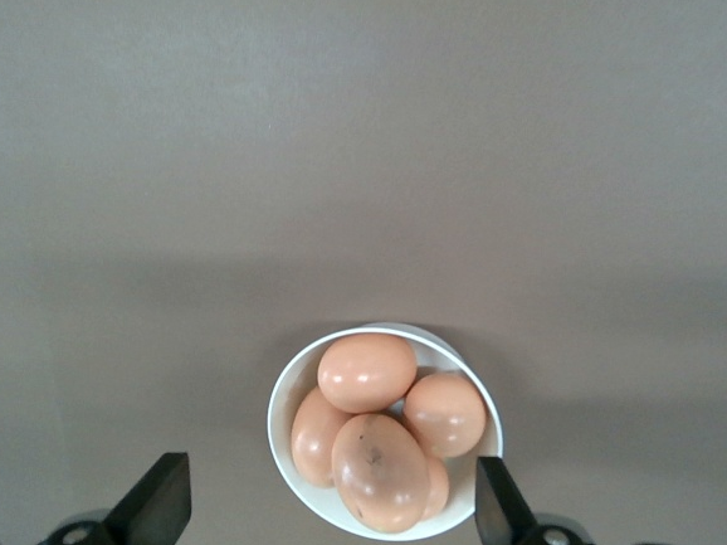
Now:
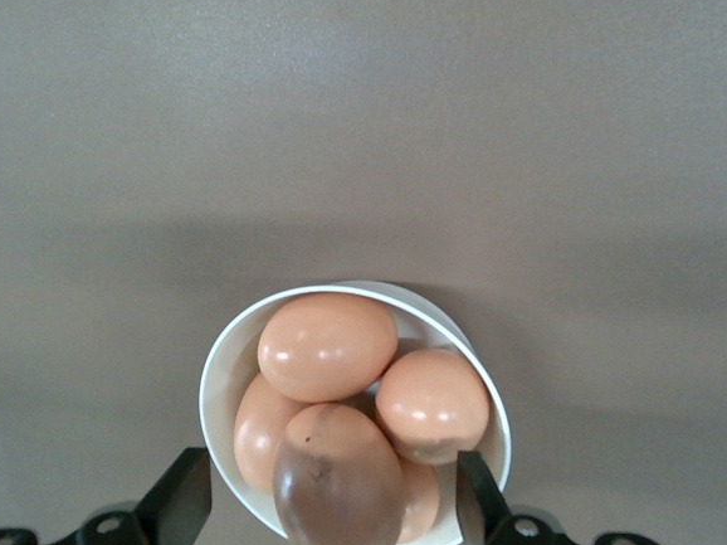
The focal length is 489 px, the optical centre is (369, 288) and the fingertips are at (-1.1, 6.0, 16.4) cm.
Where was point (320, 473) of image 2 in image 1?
[373, 459]
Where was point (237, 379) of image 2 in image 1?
[292, 398]
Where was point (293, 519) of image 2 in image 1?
[352, 495]
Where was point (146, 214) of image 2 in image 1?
[215, 268]
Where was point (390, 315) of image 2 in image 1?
[411, 348]
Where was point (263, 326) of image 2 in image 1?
[319, 358]
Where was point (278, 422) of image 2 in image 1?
[329, 429]
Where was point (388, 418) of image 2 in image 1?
[414, 423]
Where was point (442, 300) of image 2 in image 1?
[450, 337]
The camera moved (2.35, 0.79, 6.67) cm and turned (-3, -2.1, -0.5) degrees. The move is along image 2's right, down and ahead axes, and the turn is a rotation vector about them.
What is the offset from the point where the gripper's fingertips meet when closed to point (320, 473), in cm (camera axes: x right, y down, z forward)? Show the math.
In image 1: (373, 459)
Lens distortion: small
Without the rotation = (373, 459) rotated by (3, 2.1, 0.5) degrees = (389, 431)
Disparity in x = 389 − 320 = 69 px
Pixels from centre = 389 − 369 = 20 px
Depth = (focal length × move right − pixels from centre × move ahead) / disparity = (489 × 2.35 − 20 × 6.67) / 69 = (1149.15 − 133.4) / 69 = 1015.75 / 69 = 14.7 cm
Right of the camera = (x − centre x) × depth / focal length = (320 − 369) × 14.7 / 489 = -1.5 cm
Down from the camera = (y − centre y) × depth / focal length = (473 − 288) × 14.7 / 489 = 5.6 cm
Offset = (right, down, depth) − fingertips = (-1.5, 5.6, 14.7) − (-1.1, 6.0, 16.4) = (-0.4, -0.4, -1.7) cm
Between the fingers? yes
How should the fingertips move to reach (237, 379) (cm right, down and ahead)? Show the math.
In image 1: (292, 398)
Lens distortion: small
Without the rotation = (292, 398) rotated by (3, 2.1, 0.5) degrees = (310, 370)
Disparity in x = 310 − 237 = 73 px
Pixels from centre = 310 − 369 = -59 px
Depth = (focal length × move right − pixels from centre × move ahead) / disparity = (489 × 2.35 − (-59) × 6.67) / 73 = (1149.15 − (-393.53)) / 73 = 1542.68 / 73 = 21.1 cm
Right of the camera = (x − centre x) × depth / focal length = (237 − 369) × 21.1 / 489 = -5.7 cm
Down from the camera = (y − centre y) × depth / focal length = (379 − 288) × 21.1 / 489 = 3.9 cm
Offset = (right, down, depth) − fingertips = (-5.7, 3.9, 21.1) − (-1.1, 6.0, 16.4) = (-4.6, -2.1, 4.7) cm
Between the fingers? no
